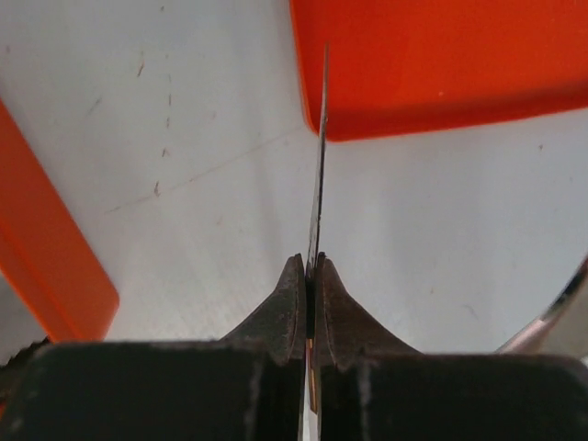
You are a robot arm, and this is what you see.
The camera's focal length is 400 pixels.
(1) Can you tell how far the point at (194, 56) is from the camera? In cm, please. Leave out the unit.
Solution: 19.2
(2) Can you tell how far the point at (302, 25) is from the camera? In cm, please. Leave out the unit.
Solution: 19.3
(3) Can you tell how far the point at (267, 342) is from the camera? In cm, please. Leave out the unit.
Solution: 7.5
